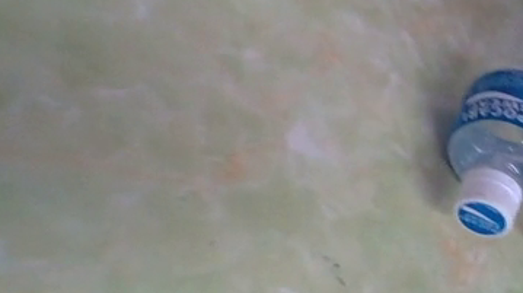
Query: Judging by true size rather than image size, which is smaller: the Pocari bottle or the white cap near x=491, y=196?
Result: the white cap
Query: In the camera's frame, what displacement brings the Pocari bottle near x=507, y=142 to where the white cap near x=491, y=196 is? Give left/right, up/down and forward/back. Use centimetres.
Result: left: 1.3 centimeters; down: 2.6 centimeters; back: 1.5 centimeters
